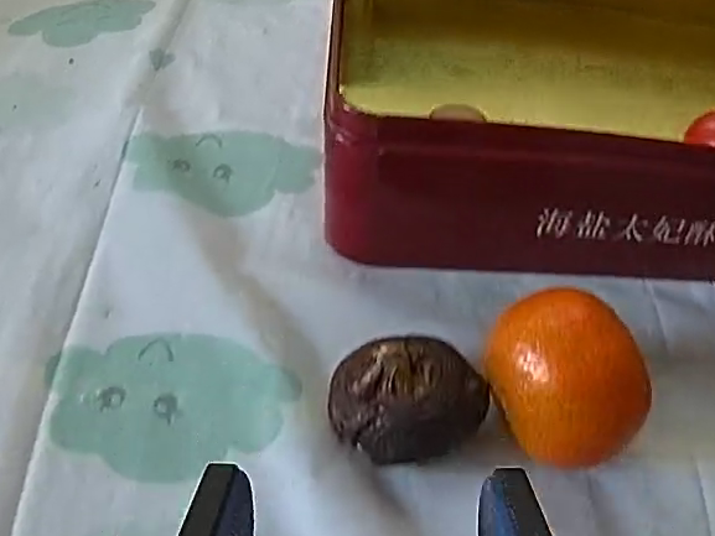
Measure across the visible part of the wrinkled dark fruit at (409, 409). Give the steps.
Real span ≈ 2.9 cm
Edge pixels: (401, 335), (415, 462)
Apparent span = sqrt((415 - 401)^2 + (462 - 335)^2) = 128 px
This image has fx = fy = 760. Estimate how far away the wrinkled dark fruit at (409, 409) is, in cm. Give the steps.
Depth = focal length * real span / apparent span = 760 * 2.9 / 128 = 17.2 cm
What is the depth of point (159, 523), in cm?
16.5
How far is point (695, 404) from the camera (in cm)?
19.3
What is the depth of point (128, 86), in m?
0.282
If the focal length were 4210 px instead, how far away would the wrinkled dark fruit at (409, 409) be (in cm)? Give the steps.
Depth = focal length * real span / apparent span = 4210 * 2.9 / 128 = 95.4 cm
